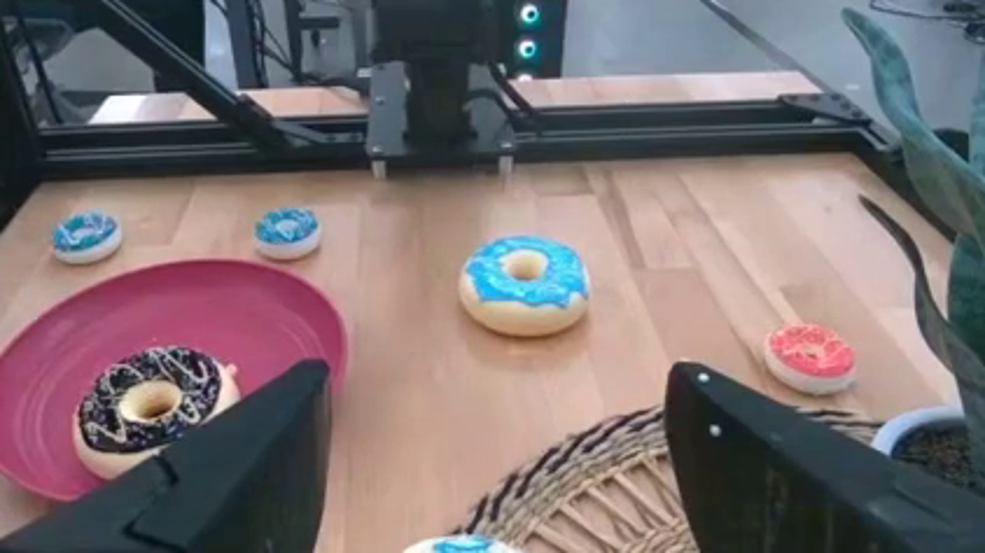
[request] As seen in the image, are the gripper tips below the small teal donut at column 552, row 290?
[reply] yes
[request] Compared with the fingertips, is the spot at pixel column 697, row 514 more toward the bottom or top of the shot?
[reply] bottom
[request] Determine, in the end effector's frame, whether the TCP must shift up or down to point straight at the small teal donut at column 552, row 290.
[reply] down
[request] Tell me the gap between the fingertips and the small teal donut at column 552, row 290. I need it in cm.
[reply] 36.3
